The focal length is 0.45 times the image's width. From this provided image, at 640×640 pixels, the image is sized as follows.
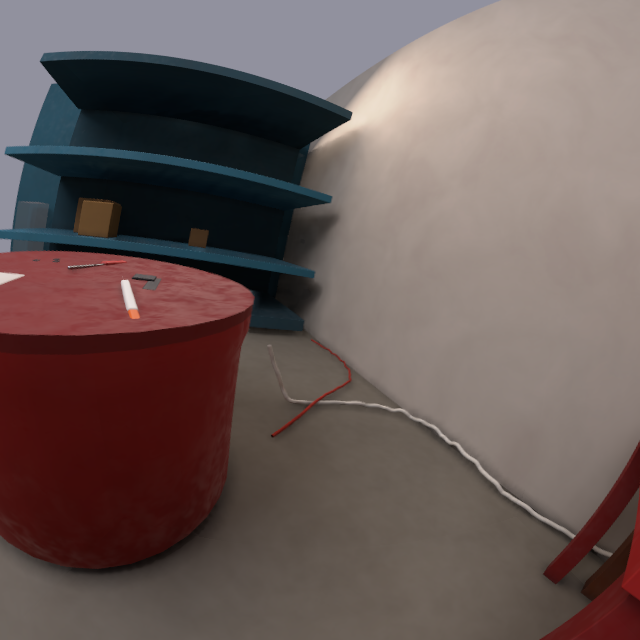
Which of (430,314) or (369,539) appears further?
(430,314)

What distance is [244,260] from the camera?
5.649 feet

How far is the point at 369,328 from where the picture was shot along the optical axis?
1571mm

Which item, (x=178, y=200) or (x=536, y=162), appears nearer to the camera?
(x=536, y=162)

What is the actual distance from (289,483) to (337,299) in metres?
1.35

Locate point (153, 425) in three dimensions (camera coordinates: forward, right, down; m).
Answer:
(0.316, -0.215, 0.136)

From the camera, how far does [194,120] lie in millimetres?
2008

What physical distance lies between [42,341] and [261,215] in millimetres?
2646

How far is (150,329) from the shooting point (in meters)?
0.28

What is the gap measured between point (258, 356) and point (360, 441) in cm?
77.9

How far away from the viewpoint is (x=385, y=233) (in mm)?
1515

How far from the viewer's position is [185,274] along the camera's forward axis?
758mm

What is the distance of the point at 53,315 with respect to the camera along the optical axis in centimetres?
25.0

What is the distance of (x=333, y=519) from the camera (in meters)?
0.59

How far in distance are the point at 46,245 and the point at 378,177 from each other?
9.605 ft

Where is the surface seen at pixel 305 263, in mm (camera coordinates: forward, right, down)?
(2409, -122, -474)

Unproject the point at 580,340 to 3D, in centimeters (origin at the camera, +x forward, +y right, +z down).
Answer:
(62.1, 77.8, 6.1)

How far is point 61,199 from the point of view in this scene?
67.18 inches

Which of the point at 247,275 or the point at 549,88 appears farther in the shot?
the point at 247,275

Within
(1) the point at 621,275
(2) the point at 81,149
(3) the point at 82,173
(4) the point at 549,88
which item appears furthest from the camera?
(3) the point at 82,173

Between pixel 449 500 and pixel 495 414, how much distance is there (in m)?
0.35

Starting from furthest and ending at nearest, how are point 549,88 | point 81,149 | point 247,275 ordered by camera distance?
point 247,275 → point 81,149 → point 549,88

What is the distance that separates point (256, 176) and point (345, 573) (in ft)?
6.11
